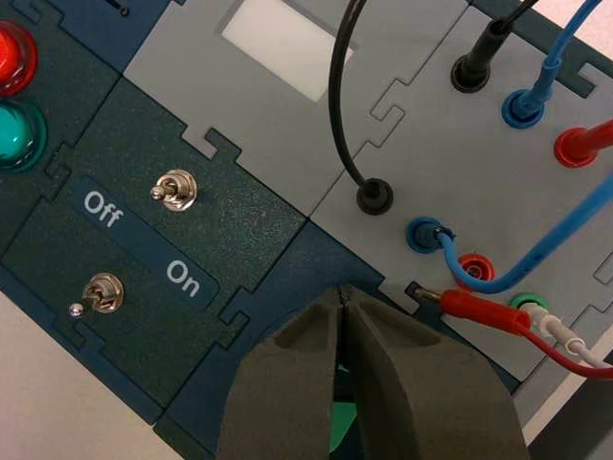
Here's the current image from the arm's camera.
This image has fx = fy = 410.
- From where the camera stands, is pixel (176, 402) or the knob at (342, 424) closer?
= knob at (342, 424)
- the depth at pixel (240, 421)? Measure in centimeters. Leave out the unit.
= 7.0
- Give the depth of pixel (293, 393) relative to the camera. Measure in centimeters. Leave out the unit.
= 7.2
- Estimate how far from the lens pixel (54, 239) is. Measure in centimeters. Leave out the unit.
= 17.6
